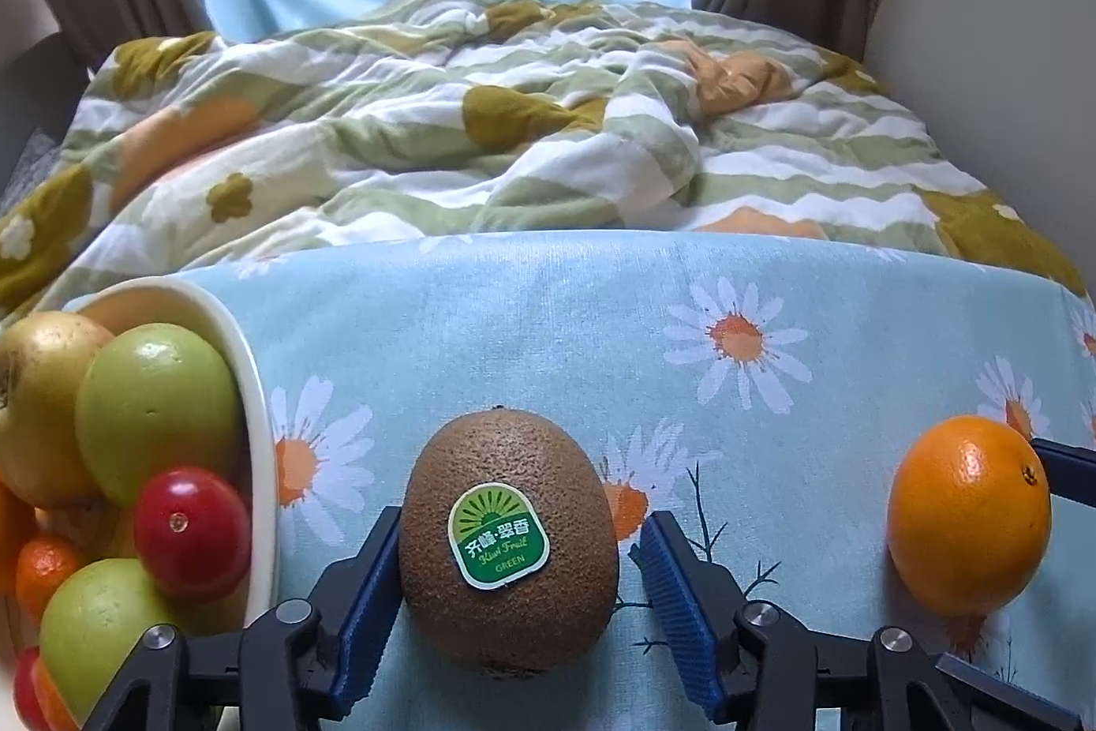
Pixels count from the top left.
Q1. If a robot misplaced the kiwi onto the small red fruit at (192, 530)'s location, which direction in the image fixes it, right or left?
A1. right

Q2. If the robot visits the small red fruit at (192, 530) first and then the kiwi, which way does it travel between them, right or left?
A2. right

